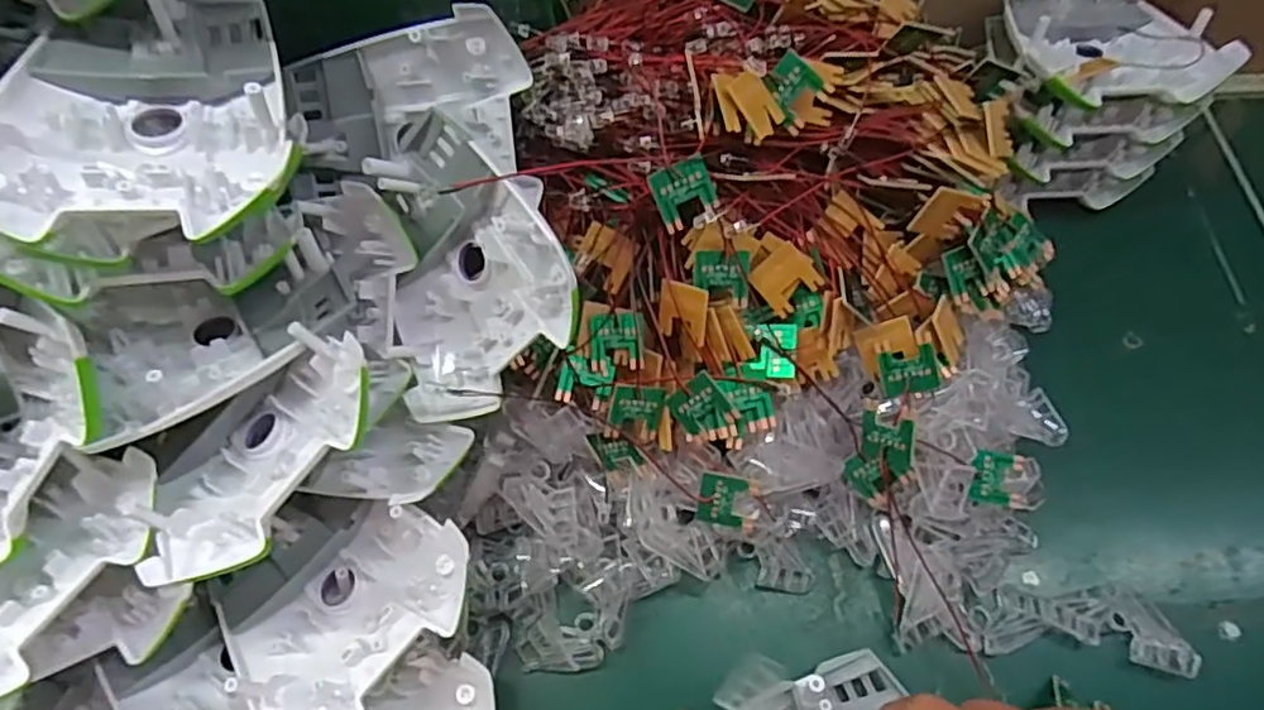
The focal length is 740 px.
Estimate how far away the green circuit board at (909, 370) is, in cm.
33.3
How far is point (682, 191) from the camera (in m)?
0.299
